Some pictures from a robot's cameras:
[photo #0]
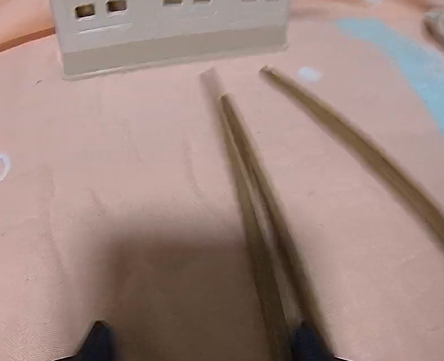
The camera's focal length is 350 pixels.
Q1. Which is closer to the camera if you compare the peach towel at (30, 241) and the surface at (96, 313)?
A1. The surface at (96, 313).

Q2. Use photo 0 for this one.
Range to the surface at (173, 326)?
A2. Roughly 0.118 meters.

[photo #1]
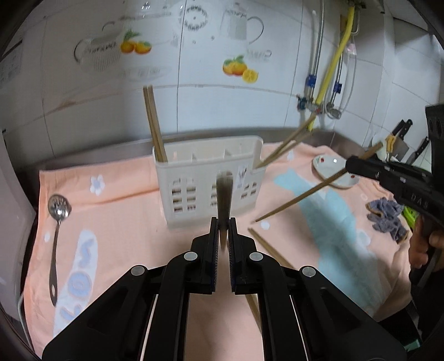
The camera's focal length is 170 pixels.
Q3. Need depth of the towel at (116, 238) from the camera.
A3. Roughly 0.258 meters.

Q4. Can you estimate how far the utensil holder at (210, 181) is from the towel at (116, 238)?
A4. Roughly 0.208 meters.

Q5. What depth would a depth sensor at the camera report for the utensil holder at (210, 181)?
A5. Roughly 0.257 meters.

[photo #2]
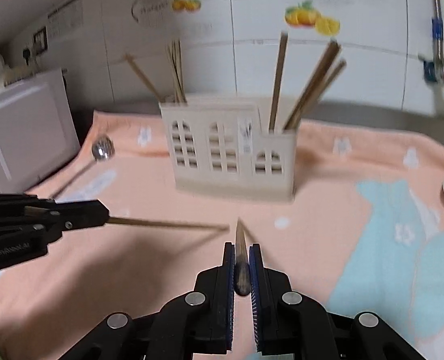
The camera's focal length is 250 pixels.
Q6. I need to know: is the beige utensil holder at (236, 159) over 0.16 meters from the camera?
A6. Yes.

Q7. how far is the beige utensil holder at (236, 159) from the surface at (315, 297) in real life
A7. Roughly 0.204 meters.

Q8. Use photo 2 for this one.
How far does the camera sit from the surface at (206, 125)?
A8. Roughly 0.326 meters.

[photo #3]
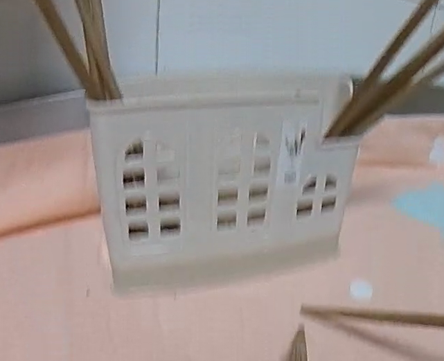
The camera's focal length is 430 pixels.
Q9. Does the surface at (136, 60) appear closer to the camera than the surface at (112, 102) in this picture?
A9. No.

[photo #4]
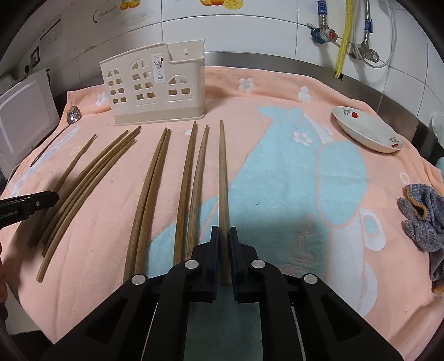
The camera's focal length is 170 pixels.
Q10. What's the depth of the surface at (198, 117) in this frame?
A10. Roughly 0.277 meters.

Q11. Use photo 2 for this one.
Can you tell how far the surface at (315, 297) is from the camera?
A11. Roughly 0.213 meters.

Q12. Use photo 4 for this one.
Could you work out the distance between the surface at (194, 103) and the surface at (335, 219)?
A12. Roughly 0.262 meters.

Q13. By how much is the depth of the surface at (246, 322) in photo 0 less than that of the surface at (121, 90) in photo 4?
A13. 0.112 meters.

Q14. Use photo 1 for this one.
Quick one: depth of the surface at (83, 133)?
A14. Roughly 0.274 meters.

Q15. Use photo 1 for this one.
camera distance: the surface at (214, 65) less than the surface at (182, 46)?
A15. No.

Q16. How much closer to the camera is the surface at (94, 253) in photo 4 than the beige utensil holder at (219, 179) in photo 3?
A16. 0.171 meters.

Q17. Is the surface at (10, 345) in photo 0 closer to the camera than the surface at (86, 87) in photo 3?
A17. Yes.

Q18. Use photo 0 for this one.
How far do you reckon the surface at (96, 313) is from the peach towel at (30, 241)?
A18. Roughly 0.051 meters.

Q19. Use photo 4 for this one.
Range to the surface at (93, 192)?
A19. Roughly 0.161 meters.

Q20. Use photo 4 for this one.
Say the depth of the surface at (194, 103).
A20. Roughly 0.258 meters.

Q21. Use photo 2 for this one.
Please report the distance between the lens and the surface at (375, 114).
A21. Roughly 0.379 meters.

